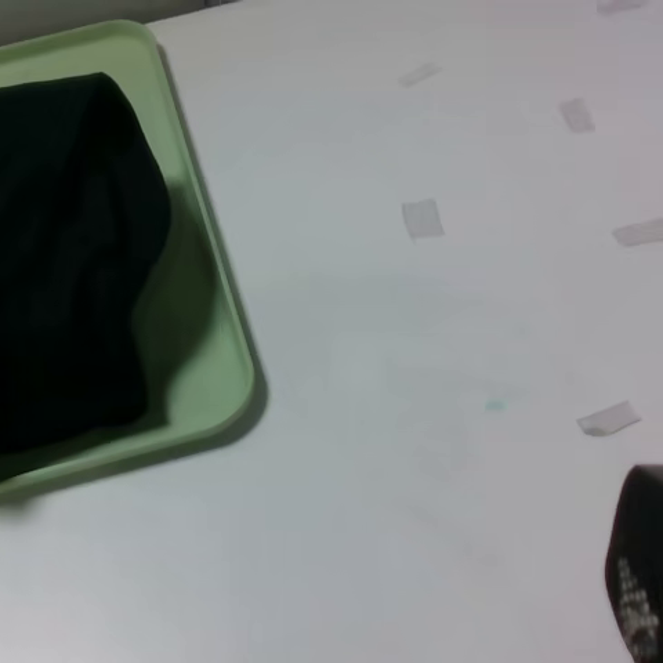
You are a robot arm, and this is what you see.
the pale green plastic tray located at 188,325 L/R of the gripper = left
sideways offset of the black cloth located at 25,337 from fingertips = left: 7.6 centimetres
